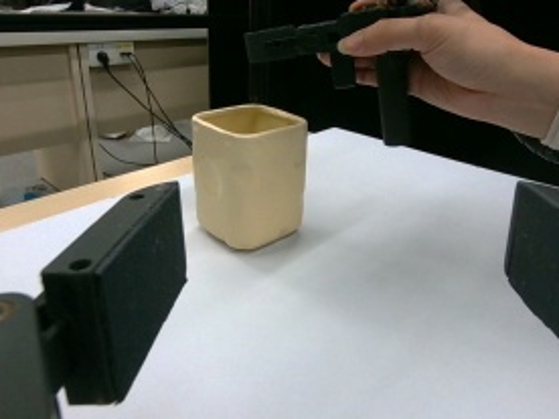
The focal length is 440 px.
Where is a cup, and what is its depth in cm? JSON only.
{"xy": [248, 136], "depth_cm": 33.7}
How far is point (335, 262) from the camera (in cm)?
38.0
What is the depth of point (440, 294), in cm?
34.7
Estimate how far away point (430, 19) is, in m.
0.287
